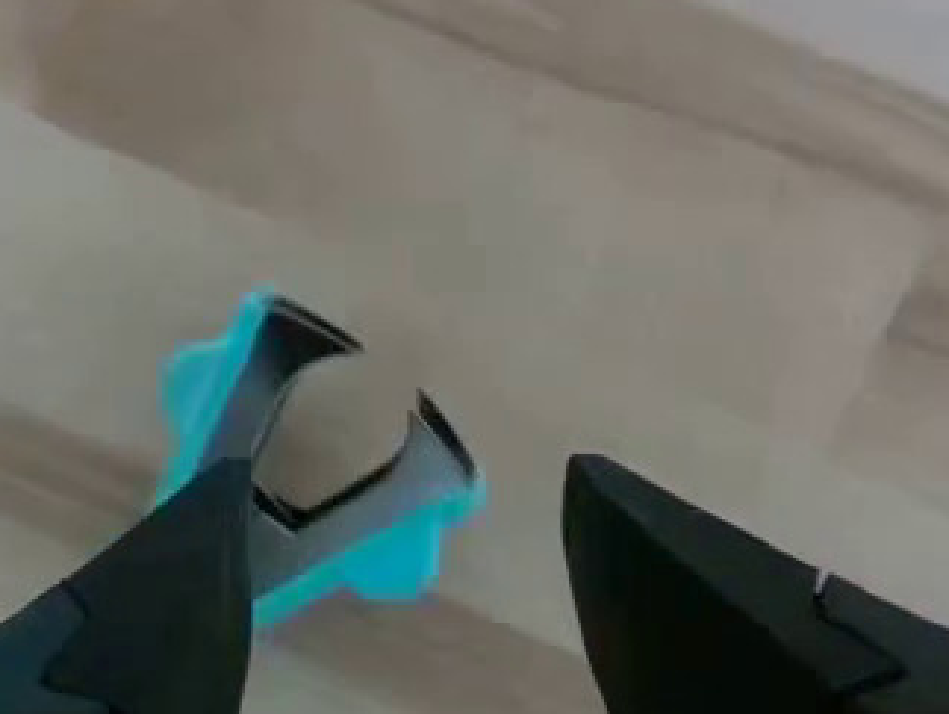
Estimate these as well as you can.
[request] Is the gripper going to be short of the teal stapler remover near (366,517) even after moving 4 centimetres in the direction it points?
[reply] Nope
